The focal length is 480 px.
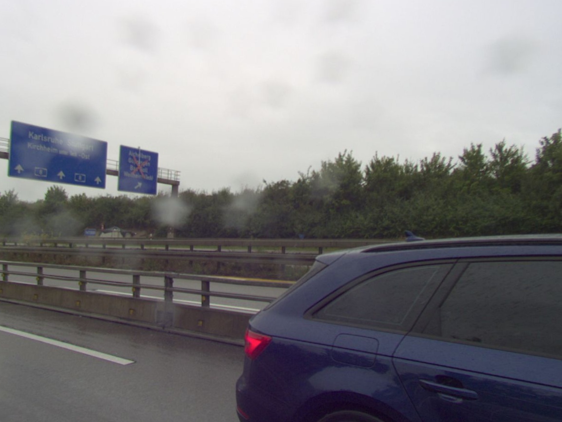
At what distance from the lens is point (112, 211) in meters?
61.3

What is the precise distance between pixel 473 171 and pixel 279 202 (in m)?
17.9

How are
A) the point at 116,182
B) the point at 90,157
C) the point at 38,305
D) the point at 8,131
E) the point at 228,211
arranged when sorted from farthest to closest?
the point at 228,211
the point at 116,182
the point at 90,157
the point at 8,131
the point at 38,305

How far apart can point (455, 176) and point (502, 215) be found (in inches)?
244

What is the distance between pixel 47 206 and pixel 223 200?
31.5 meters

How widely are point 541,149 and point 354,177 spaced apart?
44.2 feet

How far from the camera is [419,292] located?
2380 mm

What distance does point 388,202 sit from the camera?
133 feet

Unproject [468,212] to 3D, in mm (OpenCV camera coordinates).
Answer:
(12974, 155, 35903)

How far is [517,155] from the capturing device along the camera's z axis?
3785 centimetres

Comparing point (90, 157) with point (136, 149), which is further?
point (136, 149)

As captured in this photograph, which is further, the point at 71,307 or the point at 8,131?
the point at 8,131

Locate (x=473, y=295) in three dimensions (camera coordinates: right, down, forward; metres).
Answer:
(0.89, 0.38, 2.38)

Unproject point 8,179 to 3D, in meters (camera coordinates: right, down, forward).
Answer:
(-20.84, -2.38, 34.81)

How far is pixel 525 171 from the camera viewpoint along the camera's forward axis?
3854 cm

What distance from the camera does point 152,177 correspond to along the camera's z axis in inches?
1877

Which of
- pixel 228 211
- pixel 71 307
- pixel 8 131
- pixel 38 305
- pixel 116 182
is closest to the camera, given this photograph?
pixel 71 307

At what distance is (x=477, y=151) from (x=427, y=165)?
467cm

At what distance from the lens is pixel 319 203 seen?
4524cm

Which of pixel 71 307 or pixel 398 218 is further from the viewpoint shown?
pixel 398 218

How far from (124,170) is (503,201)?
3153 cm

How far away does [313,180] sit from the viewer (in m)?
45.8

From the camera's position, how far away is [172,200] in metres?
63.2
